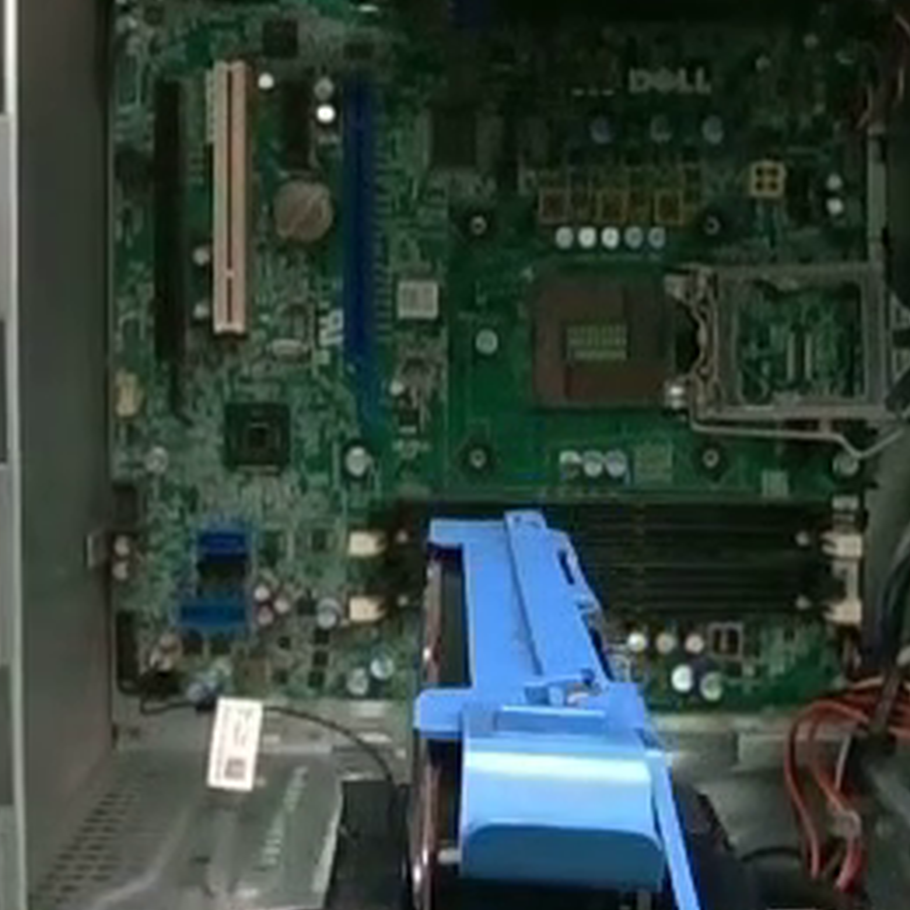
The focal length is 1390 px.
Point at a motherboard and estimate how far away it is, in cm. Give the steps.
Location: (474, 239)
Edges: (113, 334), (890, 334)
Apparent size = 890 - 113 = 777 px
Real size: about 24.6 cm
Distance = focal length * real size / apparent size = 1390 * 24.6 / 777 = 44.0 cm
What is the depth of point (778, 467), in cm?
44.6
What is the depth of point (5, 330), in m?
0.302
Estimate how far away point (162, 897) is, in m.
0.346
